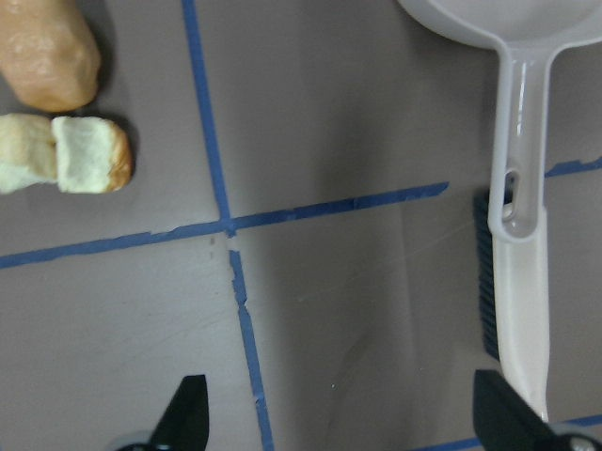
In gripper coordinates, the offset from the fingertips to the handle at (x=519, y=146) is 5.0 in right, 3.8 in up and 5.4 in forward.
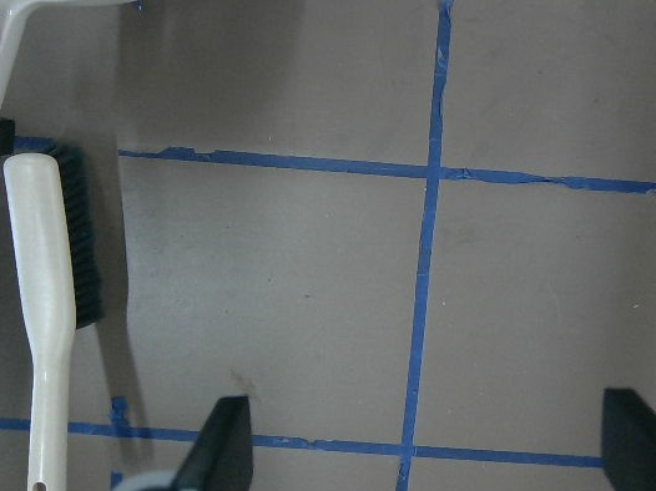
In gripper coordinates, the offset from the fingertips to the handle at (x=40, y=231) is 9.9 in left, 0.2 in up and 9.8 in forward.
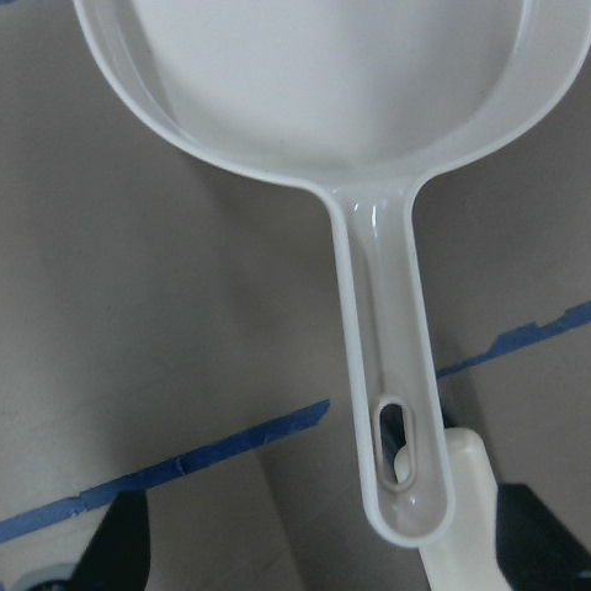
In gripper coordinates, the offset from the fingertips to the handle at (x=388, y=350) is 1.2 in right, 1.3 in up and 2.1 in forward.
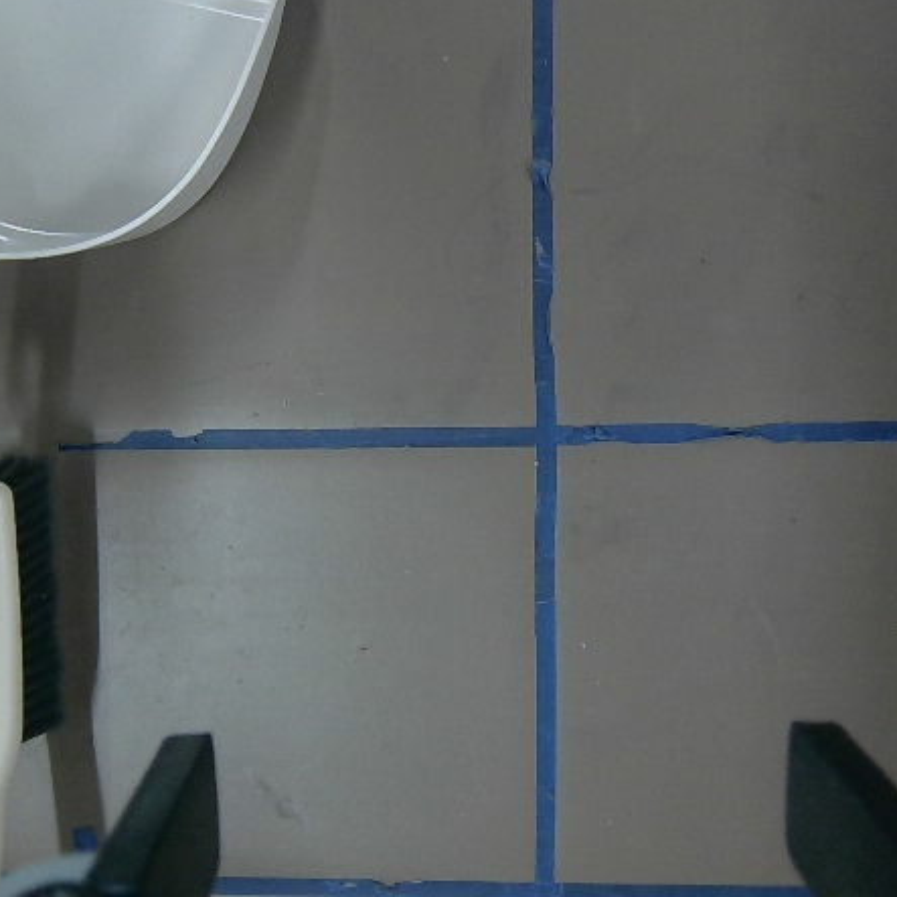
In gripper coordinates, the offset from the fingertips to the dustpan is 8.7 in left, 7.1 in up and 13.0 in forward.
